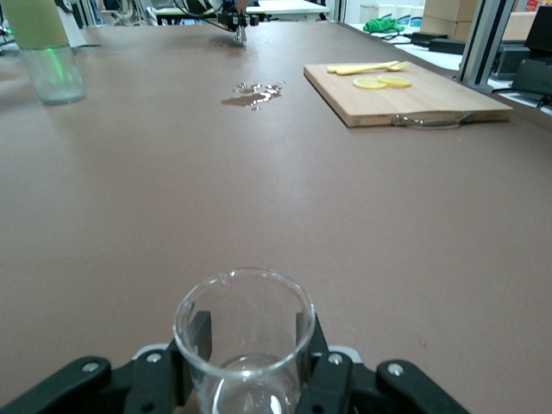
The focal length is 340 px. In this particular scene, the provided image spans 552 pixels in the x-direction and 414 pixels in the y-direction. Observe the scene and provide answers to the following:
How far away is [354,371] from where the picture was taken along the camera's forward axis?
0.380 ft

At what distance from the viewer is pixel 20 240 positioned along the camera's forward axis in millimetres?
253

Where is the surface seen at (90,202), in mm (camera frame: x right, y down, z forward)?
(-169, -6, 298)

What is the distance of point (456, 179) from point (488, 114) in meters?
0.204

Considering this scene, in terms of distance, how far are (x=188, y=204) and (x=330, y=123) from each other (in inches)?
9.89

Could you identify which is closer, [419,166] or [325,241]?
[325,241]

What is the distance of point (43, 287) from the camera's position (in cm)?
21.4

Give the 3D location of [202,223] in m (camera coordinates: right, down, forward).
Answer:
(-0.061, 0.012, 0.270)

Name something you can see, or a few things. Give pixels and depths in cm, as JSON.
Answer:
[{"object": "cup", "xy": [245, 331], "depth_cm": 15.2}]

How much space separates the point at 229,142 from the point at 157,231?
17.9cm

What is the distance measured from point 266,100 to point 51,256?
1.326 feet

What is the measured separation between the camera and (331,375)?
0.349ft

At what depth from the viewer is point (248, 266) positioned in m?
0.229

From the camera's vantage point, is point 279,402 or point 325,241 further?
point 325,241

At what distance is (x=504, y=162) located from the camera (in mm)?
359

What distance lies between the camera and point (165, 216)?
280 mm

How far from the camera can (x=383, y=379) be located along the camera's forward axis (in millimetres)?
105

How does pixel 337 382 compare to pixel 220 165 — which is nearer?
pixel 337 382
